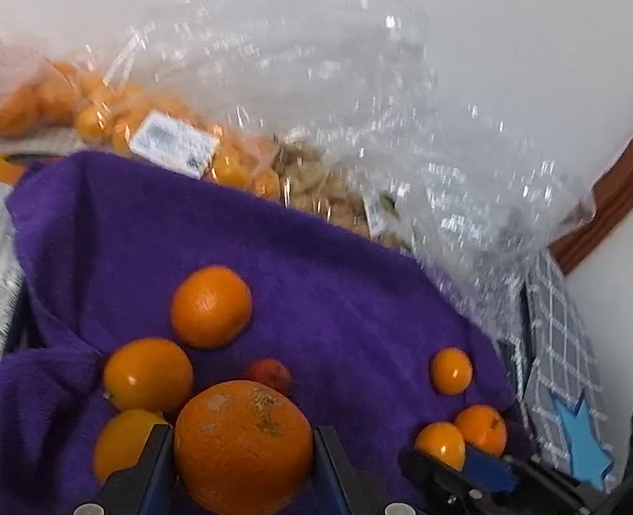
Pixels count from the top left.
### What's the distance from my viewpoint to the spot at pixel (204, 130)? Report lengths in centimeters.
29.2 centimeters

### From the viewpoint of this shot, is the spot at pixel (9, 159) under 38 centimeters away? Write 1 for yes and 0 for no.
1

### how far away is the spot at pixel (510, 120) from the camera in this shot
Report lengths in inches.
18.9 inches

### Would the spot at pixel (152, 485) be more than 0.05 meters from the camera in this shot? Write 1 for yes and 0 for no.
1

